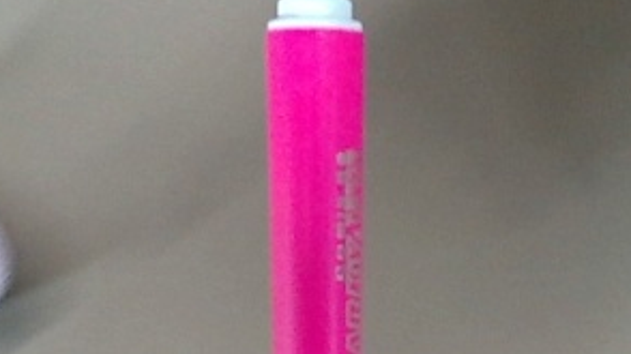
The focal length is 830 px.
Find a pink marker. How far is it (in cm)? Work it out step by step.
Position in the image: (316, 52)
Edges: (271, 281), (361, 281)
Apparent span = 361 − 271 = 90 px
True span ≈ 1.4 cm
Distance = focal length × true span / apparent span = 830 × 1.4 / 90 = 12.9 cm
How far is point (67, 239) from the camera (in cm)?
32.9
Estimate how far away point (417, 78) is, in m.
0.278
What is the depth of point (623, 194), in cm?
29.9
